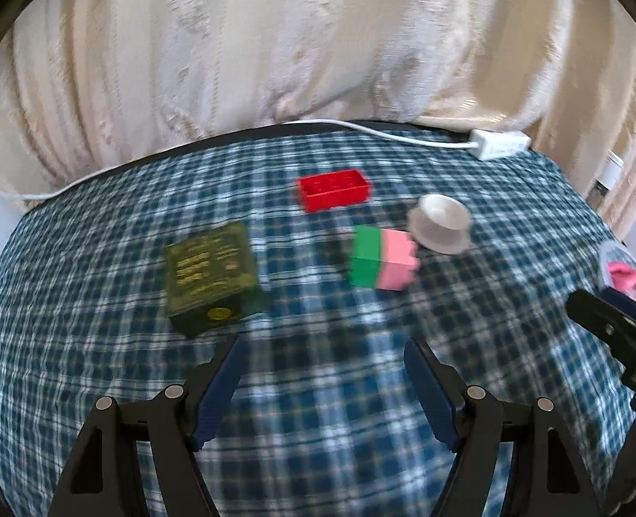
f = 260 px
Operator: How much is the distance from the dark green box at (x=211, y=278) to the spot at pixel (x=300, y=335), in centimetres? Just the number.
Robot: 6.7
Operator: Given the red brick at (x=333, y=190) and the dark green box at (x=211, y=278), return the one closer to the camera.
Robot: dark green box
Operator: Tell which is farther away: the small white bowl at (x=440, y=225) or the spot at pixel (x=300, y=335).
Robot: small white bowl at (x=440, y=225)
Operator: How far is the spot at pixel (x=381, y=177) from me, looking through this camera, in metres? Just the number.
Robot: 0.287
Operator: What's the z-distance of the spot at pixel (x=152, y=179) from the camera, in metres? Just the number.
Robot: 0.305
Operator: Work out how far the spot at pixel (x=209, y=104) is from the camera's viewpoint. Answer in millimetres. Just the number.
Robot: 331
